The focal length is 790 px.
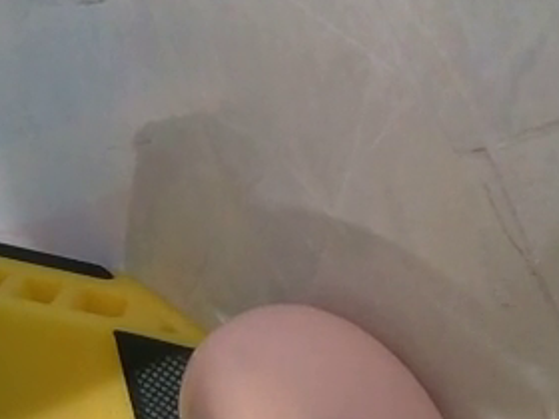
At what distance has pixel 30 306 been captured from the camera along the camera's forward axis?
14.2cm

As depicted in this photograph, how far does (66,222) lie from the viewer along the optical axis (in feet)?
0.581

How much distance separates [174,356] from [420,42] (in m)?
0.076

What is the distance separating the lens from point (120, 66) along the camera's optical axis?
13.9cm

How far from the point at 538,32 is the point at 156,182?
82 millimetres

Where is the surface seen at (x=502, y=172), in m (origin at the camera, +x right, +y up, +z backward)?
(0.025, 0.004, -0.087)

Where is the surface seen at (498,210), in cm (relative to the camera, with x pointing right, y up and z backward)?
(2.5, 0.0, -9.0)

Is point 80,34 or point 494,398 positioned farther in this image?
point 80,34

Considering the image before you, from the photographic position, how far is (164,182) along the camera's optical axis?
0.141 meters

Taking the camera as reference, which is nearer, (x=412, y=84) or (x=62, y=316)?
(x=412, y=84)

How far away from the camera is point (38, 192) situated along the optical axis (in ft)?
0.600

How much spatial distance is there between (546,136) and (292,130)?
0.040m

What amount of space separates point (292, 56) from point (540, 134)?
37 mm

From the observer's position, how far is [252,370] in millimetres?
107

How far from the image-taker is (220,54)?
0.117 metres

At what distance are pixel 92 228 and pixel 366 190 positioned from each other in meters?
0.083

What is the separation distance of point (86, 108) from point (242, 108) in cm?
4.8

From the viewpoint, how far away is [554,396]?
0.092 m

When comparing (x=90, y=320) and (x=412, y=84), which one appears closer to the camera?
(x=412, y=84)

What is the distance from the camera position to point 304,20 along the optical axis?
103 mm

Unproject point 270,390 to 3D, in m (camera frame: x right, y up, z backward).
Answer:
(-0.001, -0.024, -0.105)
